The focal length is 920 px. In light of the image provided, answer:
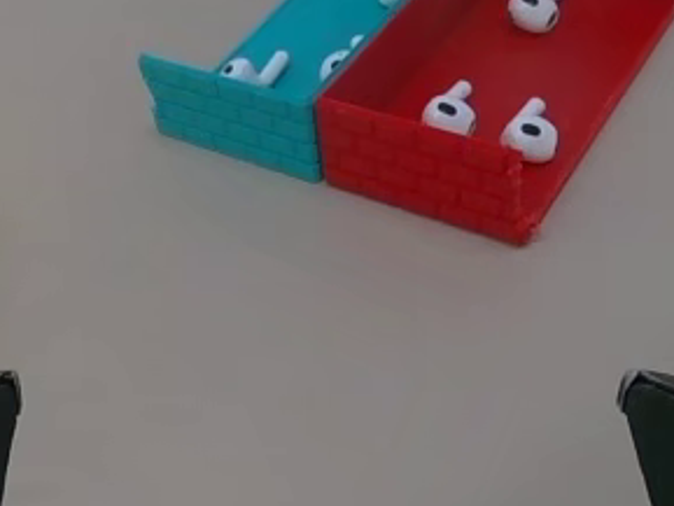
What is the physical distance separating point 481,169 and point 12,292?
151mm

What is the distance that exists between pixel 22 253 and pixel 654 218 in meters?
0.20

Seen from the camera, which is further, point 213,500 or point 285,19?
point 285,19

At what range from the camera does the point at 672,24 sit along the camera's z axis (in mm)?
354

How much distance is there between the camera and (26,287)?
0.949ft

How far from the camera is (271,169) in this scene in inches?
12.59

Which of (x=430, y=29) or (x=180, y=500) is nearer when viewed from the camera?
(x=180, y=500)

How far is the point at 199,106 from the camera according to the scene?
322 mm

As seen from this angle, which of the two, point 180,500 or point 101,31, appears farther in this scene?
point 101,31

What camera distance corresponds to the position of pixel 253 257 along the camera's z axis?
0.950 ft

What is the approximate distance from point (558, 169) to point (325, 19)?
4.94 inches

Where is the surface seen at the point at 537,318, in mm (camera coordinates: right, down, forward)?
(55, 19, 263)

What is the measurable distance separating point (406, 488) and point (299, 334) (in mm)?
59

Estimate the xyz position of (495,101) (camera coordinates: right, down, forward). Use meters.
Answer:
(0.053, -0.051, 0.329)

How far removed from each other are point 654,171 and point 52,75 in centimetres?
23.1

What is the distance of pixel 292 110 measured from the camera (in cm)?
30.1

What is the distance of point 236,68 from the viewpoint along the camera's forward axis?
342 mm

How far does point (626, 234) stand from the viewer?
283 millimetres

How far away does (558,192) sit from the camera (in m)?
0.30

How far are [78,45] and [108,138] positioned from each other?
7.1cm

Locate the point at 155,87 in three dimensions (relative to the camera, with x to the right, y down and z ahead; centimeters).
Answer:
(-6.5, -5.8, 32.8)
